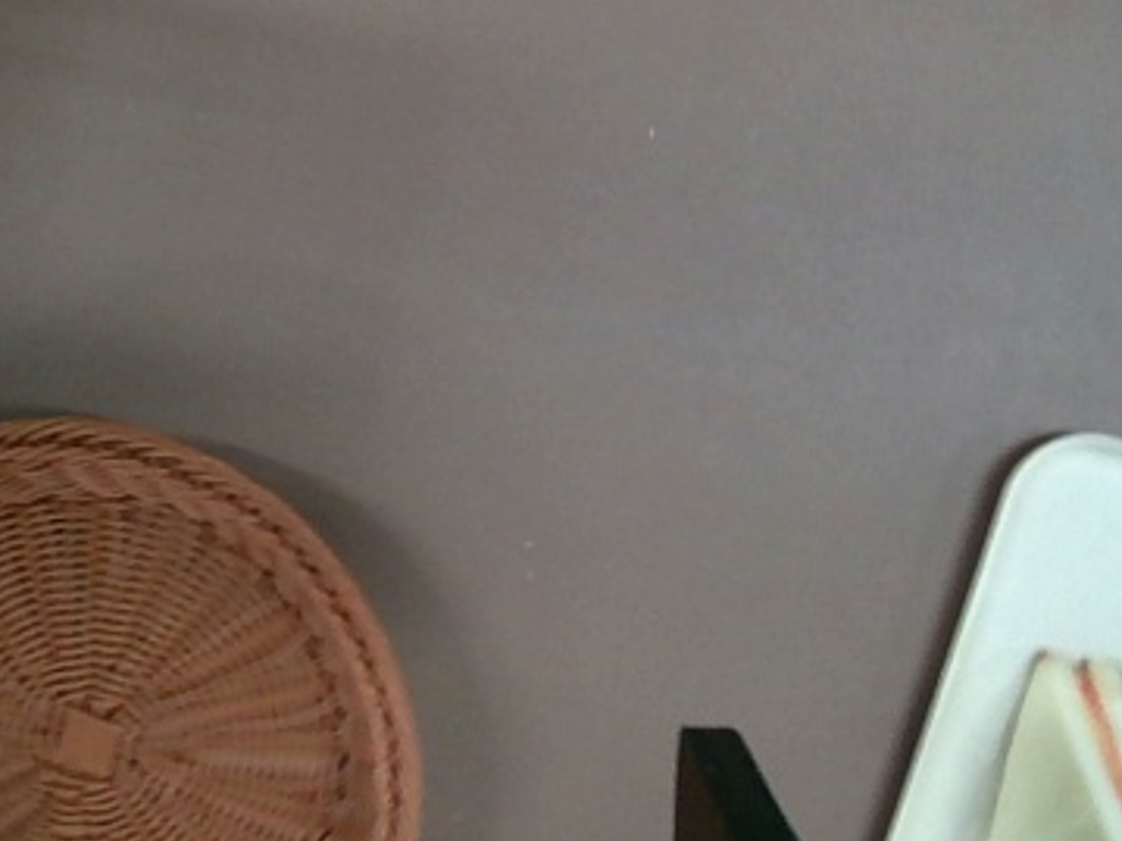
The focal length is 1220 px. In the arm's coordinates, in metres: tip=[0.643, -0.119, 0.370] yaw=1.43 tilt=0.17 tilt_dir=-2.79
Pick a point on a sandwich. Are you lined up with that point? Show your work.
Sandwich: at (1101, 820)
Where the gripper would land: (455, 454)
Error right in the image ≈ 0.252 m
Error up in the image ≈ -0.139 m
Image right, in the arm's axes = (cos(yaw), sin(yaw)) = (cos(1.43), sin(1.43)) = (0.140, 0.990)
Image up, in the arm's axes = (-sin(yaw), cos(yaw)) = (-0.990, 0.140)
Move = error right × image right + error up × image up = 0.252 × (0.140, 0.990) + (-0.139) × (-0.990, 0.140) = (0.173, 0.230) m
Goal = tip + move = (0.643, -0.119) + (0.173, 0.230) = (0.816, 0.111) m
Length of the move = √(0.173² + 0.230²) = 0.288 m
Lined up (within 0.02 m)? 0.288 ≥ 0.02, so no
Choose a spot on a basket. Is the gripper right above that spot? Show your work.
Basket: at (70, 761)
Where the gripper would land: (455, 454)
Error right in the image ≈ -0.171 m
Error up in the image ≈ -0.134 m
Image right, in the arm's axes = (cos(yaw), sin(yaw)) = (cos(1.43), sin(1.43)) = (0.140, 0.990)
Image up, in the arm's axes = (-sin(yaw), cos(yaw)) = (-0.990, 0.140)
Move = error right × image right + error up × image up = -0.171 × (0.140, 0.990) + (-0.134) × (-0.990, 0.140) = (0.109, -0.188) m
Goal = tip + move = (0.643, -0.119) + (0.109, -0.188) = (0.752, -0.307) m
Length of the move = √(0.109² + (-0.188)²) = 0.217 m
Lined up (within 0.02 m)? 0.217 ≥ 0.02, so no
